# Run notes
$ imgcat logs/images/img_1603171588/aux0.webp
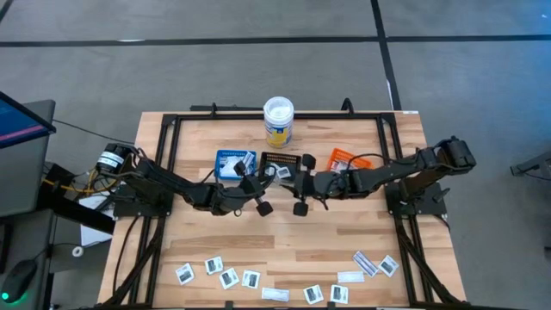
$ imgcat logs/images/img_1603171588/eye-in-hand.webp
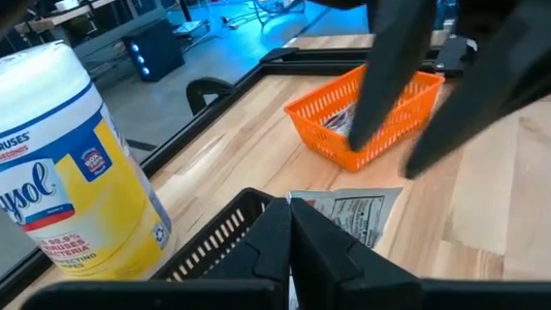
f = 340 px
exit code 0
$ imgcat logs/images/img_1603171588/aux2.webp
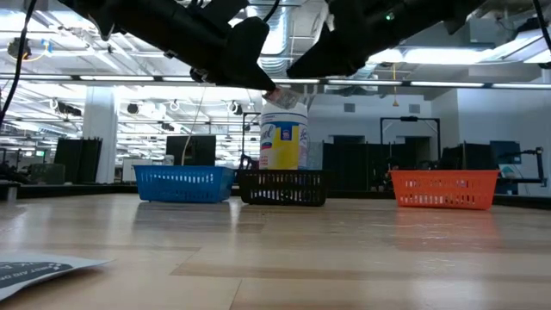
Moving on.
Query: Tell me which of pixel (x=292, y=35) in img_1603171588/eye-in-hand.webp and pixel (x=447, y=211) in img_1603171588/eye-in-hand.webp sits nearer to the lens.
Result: Pixel (x=447, y=211) in img_1603171588/eye-in-hand.webp.
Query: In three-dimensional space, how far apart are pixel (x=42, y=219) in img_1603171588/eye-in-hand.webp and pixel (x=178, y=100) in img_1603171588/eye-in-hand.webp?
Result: Approximately 278.8 centimeters.
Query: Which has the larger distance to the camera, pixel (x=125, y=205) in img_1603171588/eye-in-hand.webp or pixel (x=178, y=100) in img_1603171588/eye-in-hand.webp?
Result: Pixel (x=178, y=100) in img_1603171588/eye-in-hand.webp is further away.
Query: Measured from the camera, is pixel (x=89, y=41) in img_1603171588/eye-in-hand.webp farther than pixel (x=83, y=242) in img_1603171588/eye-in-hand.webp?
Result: Yep.
